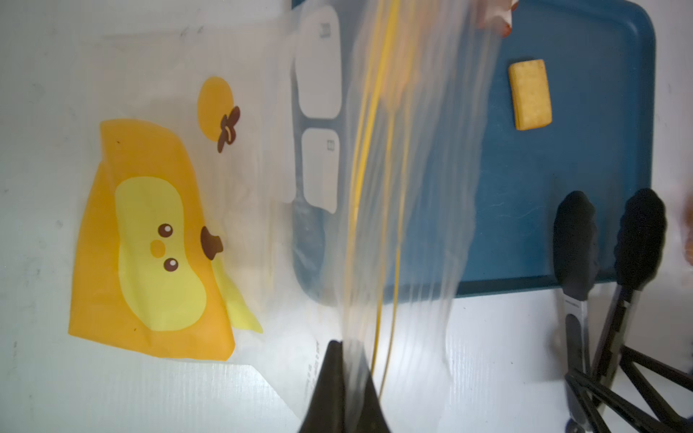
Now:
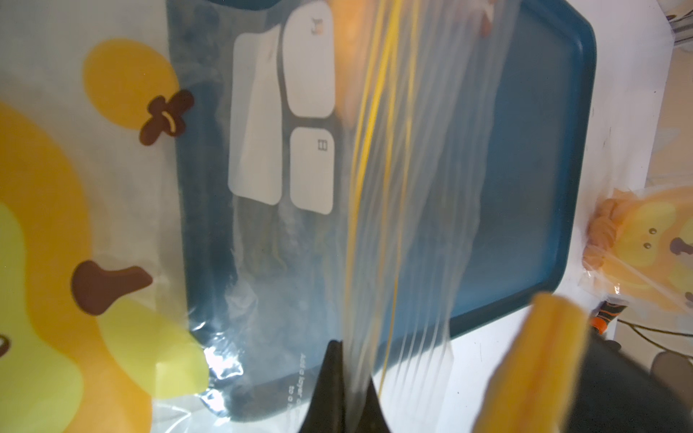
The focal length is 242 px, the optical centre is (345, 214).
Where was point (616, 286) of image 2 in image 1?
out of view
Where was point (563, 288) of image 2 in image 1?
[658, 284]
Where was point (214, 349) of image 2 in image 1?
[303, 254]
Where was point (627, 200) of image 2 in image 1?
out of view
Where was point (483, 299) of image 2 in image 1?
[532, 268]
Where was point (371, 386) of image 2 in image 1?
on the gripper
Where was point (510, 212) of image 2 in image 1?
[557, 185]
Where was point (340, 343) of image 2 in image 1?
on the gripper
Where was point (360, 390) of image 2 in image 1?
on the gripper
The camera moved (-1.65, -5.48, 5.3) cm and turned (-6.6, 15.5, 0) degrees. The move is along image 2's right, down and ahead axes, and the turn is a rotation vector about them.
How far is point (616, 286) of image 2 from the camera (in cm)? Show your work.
Match in image 1: out of view, so can't triangulate
Estimated depth ≈ 33.3 cm
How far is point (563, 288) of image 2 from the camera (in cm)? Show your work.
Match in image 1: (658, 284)
Lens distortion: small
Without the rotation = (658, 284) rotated by (6.6, -15.5, 0) degrees = (522, 242)
Shift in y = 242 - 288 = -46 px
Pixels from centre = 242 - 214 = 28 px
Depth = (focal length · move down - pixels from centre · move ahead) / shift = (242 · (-5.48) - 28 · 5.3) / (-46) = (-1326.16 - 148.4) / (-46) = -1474.56 / (-46) = 32.1 cm
